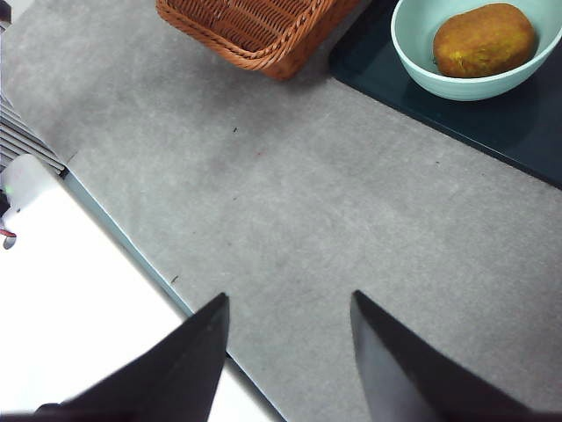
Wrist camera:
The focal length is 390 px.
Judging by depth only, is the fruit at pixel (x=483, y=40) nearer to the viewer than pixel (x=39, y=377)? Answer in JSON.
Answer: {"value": true}
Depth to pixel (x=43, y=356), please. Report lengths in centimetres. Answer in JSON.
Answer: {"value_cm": 37.8}
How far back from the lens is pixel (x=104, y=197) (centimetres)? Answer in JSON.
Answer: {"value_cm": 42.7}
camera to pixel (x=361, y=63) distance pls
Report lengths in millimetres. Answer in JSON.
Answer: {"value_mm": 375}
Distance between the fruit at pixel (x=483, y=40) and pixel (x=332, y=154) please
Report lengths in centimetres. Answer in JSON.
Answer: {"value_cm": 14.1}
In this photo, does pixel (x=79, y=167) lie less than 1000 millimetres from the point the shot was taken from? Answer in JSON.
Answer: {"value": true}
